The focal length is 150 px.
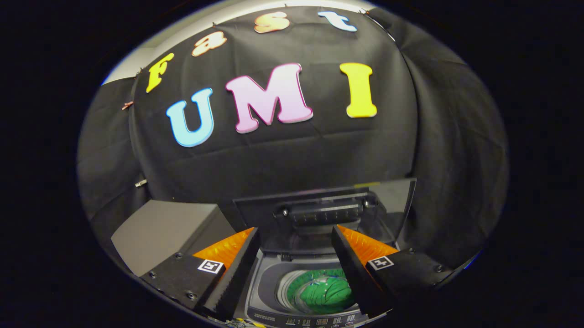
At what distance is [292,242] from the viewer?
319 millimetres

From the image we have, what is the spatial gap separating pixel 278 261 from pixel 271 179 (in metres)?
0.517

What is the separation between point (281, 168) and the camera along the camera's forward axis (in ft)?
2.502

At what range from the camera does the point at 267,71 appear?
21.62 inches

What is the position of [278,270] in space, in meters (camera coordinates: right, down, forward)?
(-0.048, 0.320, 0.324)

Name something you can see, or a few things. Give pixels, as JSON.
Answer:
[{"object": "top-loading washing machine", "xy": [268, 300]}, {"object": "green garment", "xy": [326, 292]}, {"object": "grey box", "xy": [160, 230]}]

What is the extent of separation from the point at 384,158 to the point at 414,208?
50.3cm

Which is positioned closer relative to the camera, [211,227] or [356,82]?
[211,227]

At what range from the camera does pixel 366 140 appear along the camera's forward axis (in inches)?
27.39

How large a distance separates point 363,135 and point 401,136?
0.848 ft

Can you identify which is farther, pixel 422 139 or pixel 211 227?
pixel 422 139

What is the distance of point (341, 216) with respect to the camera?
251 millimetres

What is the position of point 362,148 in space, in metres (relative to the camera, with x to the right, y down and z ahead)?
(0.345, -0.130, 0.714)

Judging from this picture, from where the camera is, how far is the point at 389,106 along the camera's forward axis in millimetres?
606

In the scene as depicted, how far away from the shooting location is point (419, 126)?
1.995 feet

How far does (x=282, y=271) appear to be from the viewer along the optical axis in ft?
1.072

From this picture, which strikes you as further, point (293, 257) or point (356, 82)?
point (356, 82)

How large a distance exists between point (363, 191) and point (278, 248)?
0.894ft
